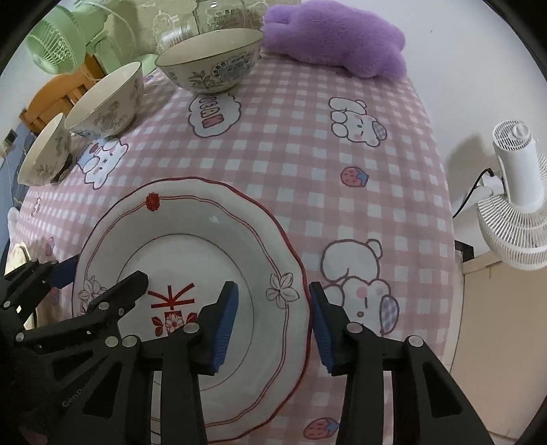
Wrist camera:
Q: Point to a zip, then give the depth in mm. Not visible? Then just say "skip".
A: skip
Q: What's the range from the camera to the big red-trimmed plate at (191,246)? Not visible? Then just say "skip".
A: ~141 millimetres
